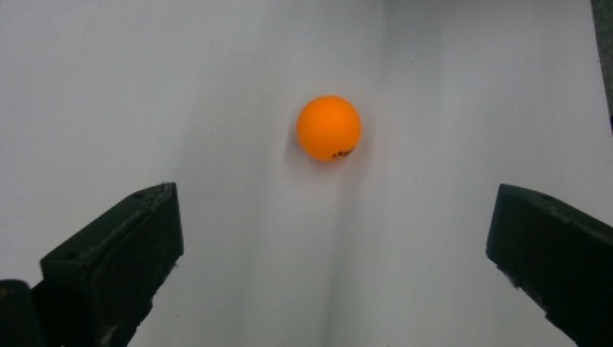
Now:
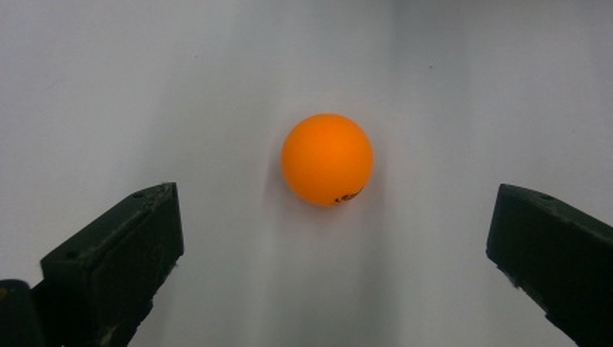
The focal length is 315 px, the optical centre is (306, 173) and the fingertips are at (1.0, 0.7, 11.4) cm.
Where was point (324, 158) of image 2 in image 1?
[325, 125]
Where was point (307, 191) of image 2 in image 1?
[313, 149]
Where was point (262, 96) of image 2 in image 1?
[281, 84]
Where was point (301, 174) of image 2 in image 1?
[309, 137]
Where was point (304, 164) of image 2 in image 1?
[312, 129]
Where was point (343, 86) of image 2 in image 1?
[343, 76]
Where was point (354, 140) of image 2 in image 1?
[348, 114]
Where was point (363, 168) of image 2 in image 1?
[354, 134]
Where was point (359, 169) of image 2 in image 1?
[350, 134]
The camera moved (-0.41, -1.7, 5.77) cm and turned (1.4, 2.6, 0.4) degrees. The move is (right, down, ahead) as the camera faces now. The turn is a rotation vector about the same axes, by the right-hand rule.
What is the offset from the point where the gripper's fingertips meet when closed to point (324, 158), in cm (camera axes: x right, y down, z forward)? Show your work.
Same point in image 1: (325, 125)
Lens distortion: small
With the camera's turn undone = (325, 125) rotated by (-1.4, -2.6, -0.4) degrees = (310, 133)
Parallax in y = 133 − 158 = -25 px
Pixels from centre = 133 − 173 = -40 px
Depth = (focal length × move down − pixels from centre × move ahead) ÷ parallax = (315 × (-1.7) − (-40) × 5.77) ÷ (-25) = (-535.5 − (-230.8)) ÷ (-25) = -304.7 ÷ (-25) = 12.2 cm
Right of the camera = (x − centre x) × depth ÷ focal length = (324 − 306) × 12.2 ÷ 315 = 0.7 cm
Down from the camera = (y − centre y) × depth ÷ focal length = (158 − 173) × 12.2 ÷ 315 = -0.6 cm
From the fingertips = (right, down, depth) − fingertips = (0.7, -0.6, 12.2) − (1.0, 0.7, 11.4) = (-0.3, -1.3, 0.8) cm
Is that point where the fingertips would close? maybe
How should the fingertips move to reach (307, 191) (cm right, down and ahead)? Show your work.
Same point in image 1: (313, 149)
Lens distortion: small
With the camera's turn undone = (313, 149) rotated by (-1.4, -2.6, -0.4) degrees = (299, 157)
Parallax in y = 157 − 191 = -34 px
Pixels from centre = 157 − 173 = -16 px
Depth = (focal length × move down − pixels from centre × move ahead) ÷ parallax = (315 × (-1.7) − (-16) × 5.77) ÷ (-34) = (-535.5 − (-92.32)) ÷ (-34) = -443.18 ÷ (-34) = 13.0 cm
Right of the camera = (x − centre x) × depth ÷ focal length = (307 − 306) × 13.0 ÷ 315 = 0.0 cm
Down from the camera = (y − centre y) × depth ÷ focal length = (191 − 173) × 13.0 ÷ 315 = 0.7 cm
From the fingertips = (right, down, depth) − fingertips = (0.0, 0.7, 13.0) − (1.0, 0.7, 11.4) = (-1.0, 0.0, 1.6) cm
Is that point where the fingertips would close? no
